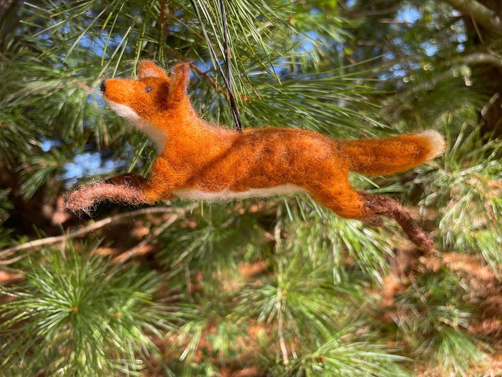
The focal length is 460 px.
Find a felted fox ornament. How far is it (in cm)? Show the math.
Position in the image: (249, 156)
Edge pixels: (110, 104), (440, 154)
Apparent size = sqrt((440 - 110)**2 + (154 - 104)**2) = 334 px
Physical size ~ 14.0 cm
Distance = focal length * physical size / apparent size = 460 * 14.0 / 334 = 19.3 cm
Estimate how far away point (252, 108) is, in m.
0.257
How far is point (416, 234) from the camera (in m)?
0.209
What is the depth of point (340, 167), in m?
0.193
